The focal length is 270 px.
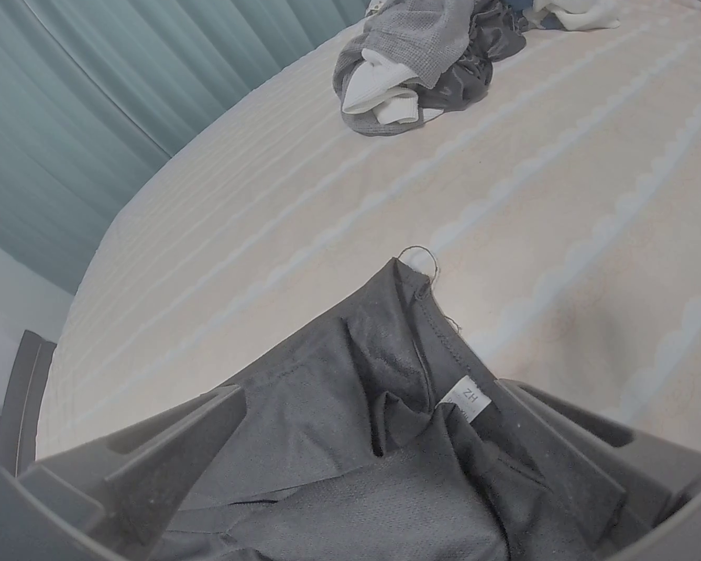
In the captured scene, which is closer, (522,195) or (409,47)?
(522,195)

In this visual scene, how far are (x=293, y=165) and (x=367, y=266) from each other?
0.727 ft

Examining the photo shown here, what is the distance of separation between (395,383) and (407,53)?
276 mm

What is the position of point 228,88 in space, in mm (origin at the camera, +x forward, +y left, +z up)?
(1121, 640, 959)

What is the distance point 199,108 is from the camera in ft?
3.776

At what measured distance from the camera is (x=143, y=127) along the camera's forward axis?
1111 millimetres

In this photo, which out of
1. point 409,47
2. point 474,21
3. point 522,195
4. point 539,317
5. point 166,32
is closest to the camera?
point 539,317

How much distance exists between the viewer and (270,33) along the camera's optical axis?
0.973m

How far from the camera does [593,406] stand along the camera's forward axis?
3.92 inches

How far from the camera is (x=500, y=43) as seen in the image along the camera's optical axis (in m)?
0.246

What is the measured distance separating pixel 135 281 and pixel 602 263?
66.3 centimetres

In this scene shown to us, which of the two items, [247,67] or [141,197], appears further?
[247,67]

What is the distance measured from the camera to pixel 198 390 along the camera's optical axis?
0.760 ft

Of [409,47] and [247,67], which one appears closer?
[409,47]

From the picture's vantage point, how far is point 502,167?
18.8 cm

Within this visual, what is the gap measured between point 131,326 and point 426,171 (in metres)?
0.484

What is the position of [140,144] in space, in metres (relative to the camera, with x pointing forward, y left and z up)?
(1.169, 1.179, 0.716)

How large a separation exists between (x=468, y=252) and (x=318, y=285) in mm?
119

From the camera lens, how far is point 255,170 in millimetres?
407

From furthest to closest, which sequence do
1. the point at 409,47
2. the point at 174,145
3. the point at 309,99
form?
the point at 174,145 → the point at 309,99 → the point at 409,47

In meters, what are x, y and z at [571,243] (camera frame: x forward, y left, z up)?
(0.138, -0.138, 0.020)

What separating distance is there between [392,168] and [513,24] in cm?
31.3

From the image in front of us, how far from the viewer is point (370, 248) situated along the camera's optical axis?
0.215 metres
